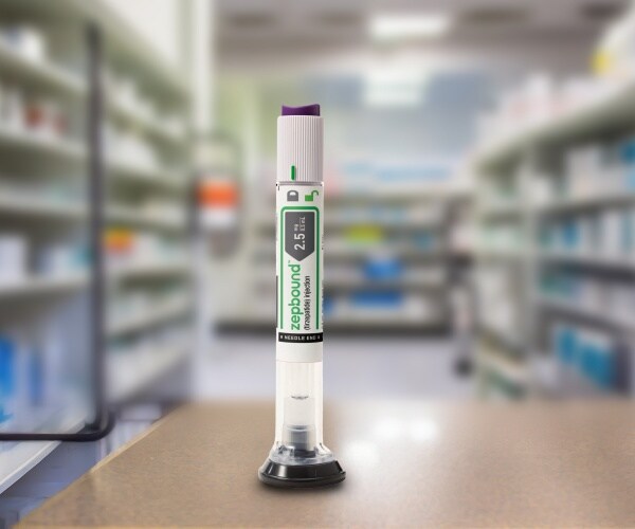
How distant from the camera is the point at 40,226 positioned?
12.6 feet

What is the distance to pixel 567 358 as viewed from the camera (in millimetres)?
3723

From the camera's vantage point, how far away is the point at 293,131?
59 centimetres

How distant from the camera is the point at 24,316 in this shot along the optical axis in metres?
3.82

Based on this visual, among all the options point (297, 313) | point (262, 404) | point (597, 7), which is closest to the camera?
point (297, 313)

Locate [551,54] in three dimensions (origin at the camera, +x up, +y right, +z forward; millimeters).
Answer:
(2611, 2914, 9102)

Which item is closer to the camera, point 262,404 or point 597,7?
point 262,404

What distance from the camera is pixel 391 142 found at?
10539mm

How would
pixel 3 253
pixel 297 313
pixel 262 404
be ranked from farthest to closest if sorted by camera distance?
1. pixel 3 253
2. pixel 262 404
3. pixel 297 313

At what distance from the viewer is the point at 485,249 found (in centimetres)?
521

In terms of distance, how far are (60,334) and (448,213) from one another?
20.0 feet

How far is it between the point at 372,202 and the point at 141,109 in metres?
4.71

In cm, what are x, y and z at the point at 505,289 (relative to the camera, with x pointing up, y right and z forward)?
(-15, 114, 444)

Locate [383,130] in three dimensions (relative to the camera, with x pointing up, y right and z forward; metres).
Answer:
(1.93, 0.95, 10.56)

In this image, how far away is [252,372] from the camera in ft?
20.6

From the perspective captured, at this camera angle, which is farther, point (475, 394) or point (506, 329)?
point (475, 394)

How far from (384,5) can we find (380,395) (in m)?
4.55

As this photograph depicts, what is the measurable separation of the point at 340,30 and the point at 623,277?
20.0 ft

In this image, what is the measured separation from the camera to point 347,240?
923 cm

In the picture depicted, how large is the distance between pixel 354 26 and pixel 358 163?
164cm

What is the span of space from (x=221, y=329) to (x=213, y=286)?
552 mm

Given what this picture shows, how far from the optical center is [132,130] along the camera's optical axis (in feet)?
17.0

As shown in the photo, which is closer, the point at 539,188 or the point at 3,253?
the point at 3,253
